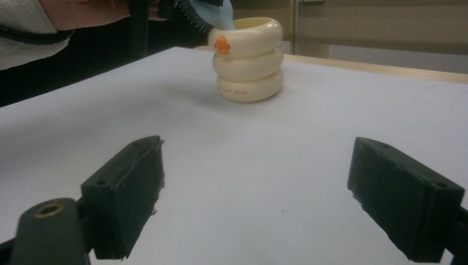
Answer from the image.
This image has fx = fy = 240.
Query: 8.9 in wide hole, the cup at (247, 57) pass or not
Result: Yes.
